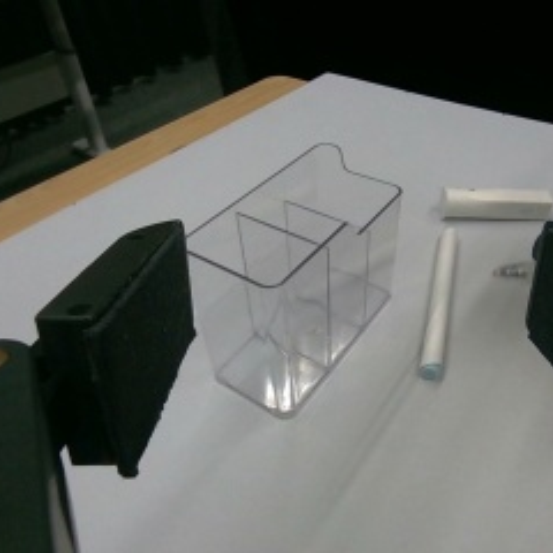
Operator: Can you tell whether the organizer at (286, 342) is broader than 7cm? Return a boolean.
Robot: true
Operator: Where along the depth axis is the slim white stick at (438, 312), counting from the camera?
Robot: about 32.9cm
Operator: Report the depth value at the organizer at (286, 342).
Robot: about 24.5cm
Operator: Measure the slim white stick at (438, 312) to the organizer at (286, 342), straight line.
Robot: about 12.6cm
